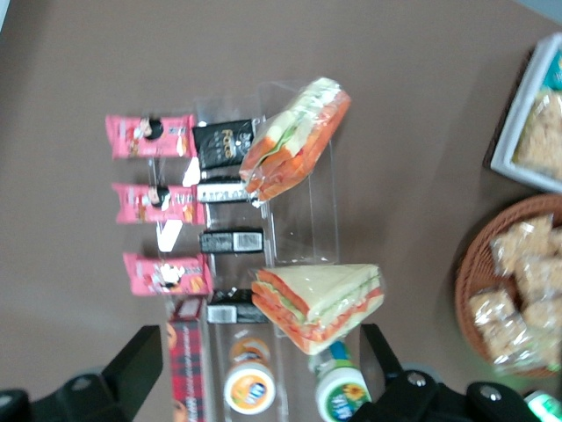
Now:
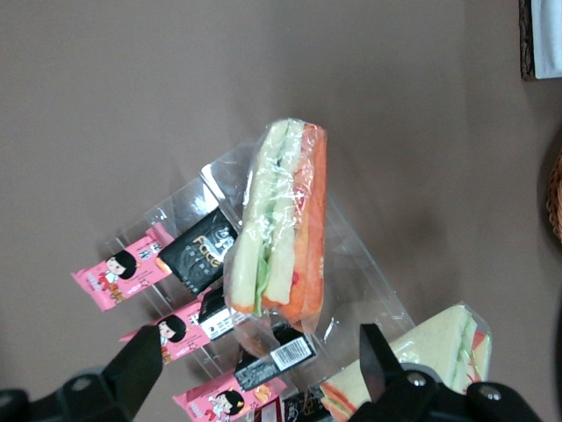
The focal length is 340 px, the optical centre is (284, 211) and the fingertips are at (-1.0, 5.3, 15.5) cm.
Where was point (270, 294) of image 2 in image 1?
[287, 145]
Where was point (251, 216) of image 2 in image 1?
[291, 108]
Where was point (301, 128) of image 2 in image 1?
[339, 88]
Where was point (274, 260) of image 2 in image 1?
[297, 131]
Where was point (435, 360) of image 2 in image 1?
[341, 277]
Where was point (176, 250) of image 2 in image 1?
[207, 130]
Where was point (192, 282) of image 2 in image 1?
[205, 159]
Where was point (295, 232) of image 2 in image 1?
[312, 131]
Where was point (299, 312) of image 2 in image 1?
[295, 168]
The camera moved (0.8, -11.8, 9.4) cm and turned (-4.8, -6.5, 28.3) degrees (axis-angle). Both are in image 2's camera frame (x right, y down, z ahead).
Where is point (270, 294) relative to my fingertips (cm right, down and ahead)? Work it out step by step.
Same point in image 1: (287, 145)
Lens distortion: small
Corrected for the turn = (287, 145) rotated by (4.8, 6.5, -28.3) degrees = (285, 113)
Disparity in y = 113 - 294 = -181 px
Pixels from centre = 113 - 211 = -98 px
Depth = (focal length · move down - pixels from centre · move ahead) / disparity = (340 · (-11.8) - (-98) · 9.4) / (-181) = (-4012 - (-921.2)) / (-181) = -3090.8 / (-181) = 17.1 cm
Right of the camera = (x - centre x) · depth / focal length = (270 - 284) · 17.1 / 340 = -0.7 cm
Down from the camera = (y - centre y) · depth / focal length = (294 - 211) · 17.1 / 340 = 4.2 cm
Offset = (right, down, depth) - fingertips = (-0.7, 4.2, 17.1) - (-1.0, 5.3, 15.5) = (0.3, -1.1, 1.6) cm
Between the fingers? no
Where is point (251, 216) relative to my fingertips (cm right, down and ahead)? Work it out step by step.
Same point in image 1: (291, 108)
Lens distortion: small
Corrected for the turn = (291, 108) rotated by (4.8, 6.5, -28.3) degrees = (271, 77)
Disparity in y = 77 - 216 = -139 px
Pixels from centre = 77 - 211 = -134 px
Depth = (focal length · move down - pixels from centre · move ahead) / disparity = (340 · (-11.8) - (-134) · 9.4) / (-139) = (-4012 - (-1259.6)) / (-139) = -2752.4 / (-139) = 19.8 cm
Right of the camera = (x - centre x) · depth / focal length = (251 - 284) · 19.8 / 340 = -1.9 cm
Down from the camera = (y - centre y) · depth / focal length = (216 - 211) · 19.8 / 340 = 0.3 cm
Offset = (right, down, depth) - fingertips = (-1.9, 0.3, 19.8) - (-1.0, 5.3, 15.5) = (-0.9, -5.0, 4.3) cm
Between the fingers? no
